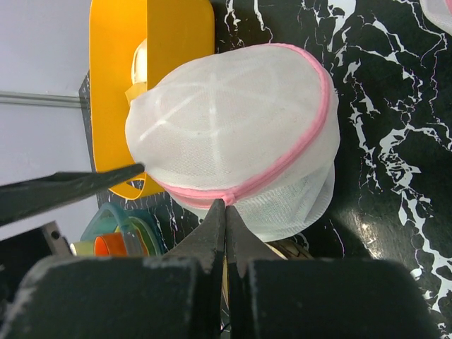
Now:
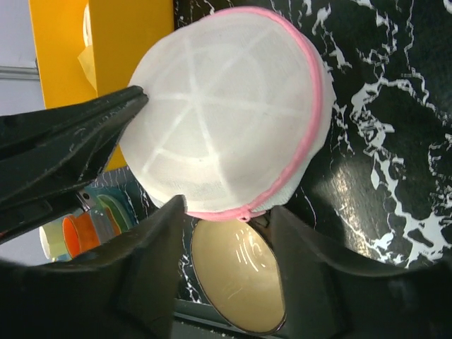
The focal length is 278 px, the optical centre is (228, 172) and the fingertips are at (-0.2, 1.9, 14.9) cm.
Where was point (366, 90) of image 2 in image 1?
[393, 134]
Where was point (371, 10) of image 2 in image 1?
[397, 65]
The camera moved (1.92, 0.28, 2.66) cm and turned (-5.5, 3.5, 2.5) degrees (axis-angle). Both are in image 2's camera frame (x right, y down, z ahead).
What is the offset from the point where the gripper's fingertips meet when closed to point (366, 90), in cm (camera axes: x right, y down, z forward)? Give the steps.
Match in image 1: (393, 134)
Lens distortion: small, but the parallax is too slight for a reliable depth
Depth ≈ 22.1 cm
Right of the camera ≈ 11.1 cm
Down from the camera ≈ -6.6 cm
Offset = (right, down, depth) - fingertips = (11.1, -6.6, 22.1) - (-0.2, 1.9, 14.9) = (11.3, -8.5, 7.2) cm
Would the fingertips close on that exact spot? no
